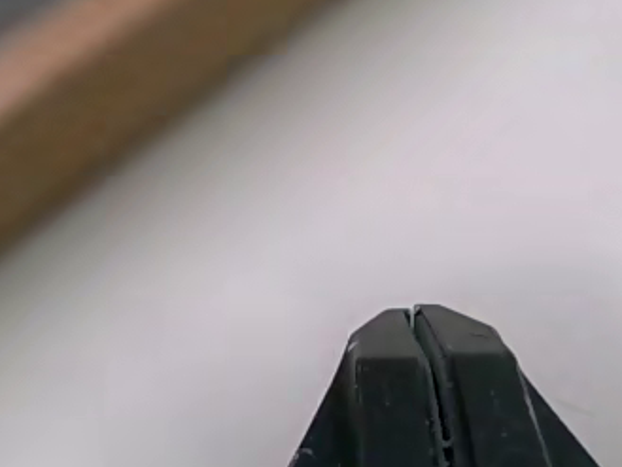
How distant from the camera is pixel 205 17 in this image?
11.4cm

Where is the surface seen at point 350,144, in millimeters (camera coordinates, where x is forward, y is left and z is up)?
(120, -6, 14)

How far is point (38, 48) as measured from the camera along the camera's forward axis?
0.340 ft

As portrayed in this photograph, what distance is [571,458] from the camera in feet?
0.210

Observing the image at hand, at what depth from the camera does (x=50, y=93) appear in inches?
4.04

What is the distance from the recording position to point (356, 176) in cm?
11.8

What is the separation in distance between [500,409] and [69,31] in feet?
0.253

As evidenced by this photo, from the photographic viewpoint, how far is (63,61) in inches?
4.05

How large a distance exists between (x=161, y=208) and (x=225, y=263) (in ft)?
0.047

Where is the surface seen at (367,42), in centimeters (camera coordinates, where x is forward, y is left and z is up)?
(13.0, -1.0, 3.3)

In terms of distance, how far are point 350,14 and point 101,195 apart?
5.3 cm

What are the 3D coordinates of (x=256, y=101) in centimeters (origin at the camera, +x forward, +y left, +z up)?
(12.5, 0.9, 2.2)

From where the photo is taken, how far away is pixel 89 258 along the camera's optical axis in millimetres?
113

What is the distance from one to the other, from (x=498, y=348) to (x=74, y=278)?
0.216 ft

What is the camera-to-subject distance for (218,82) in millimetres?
126

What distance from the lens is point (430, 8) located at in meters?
0.133

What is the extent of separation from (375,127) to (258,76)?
0.072ft
